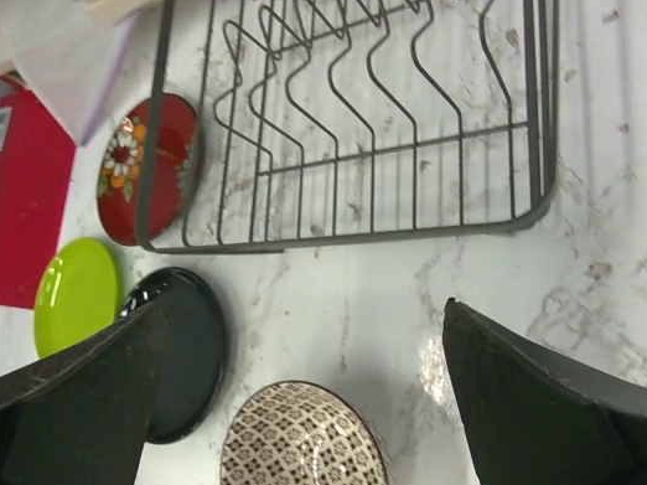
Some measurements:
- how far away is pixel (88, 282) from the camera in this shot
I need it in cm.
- 51.6 centimeters
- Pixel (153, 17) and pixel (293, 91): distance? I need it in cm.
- 25.7 centimeters
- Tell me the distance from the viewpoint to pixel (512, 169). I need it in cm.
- 30.6 centimeters
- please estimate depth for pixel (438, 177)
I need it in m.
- 0.332 meters
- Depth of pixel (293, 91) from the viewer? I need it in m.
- 0.419 meters
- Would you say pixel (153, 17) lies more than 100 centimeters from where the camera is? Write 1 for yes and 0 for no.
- 0
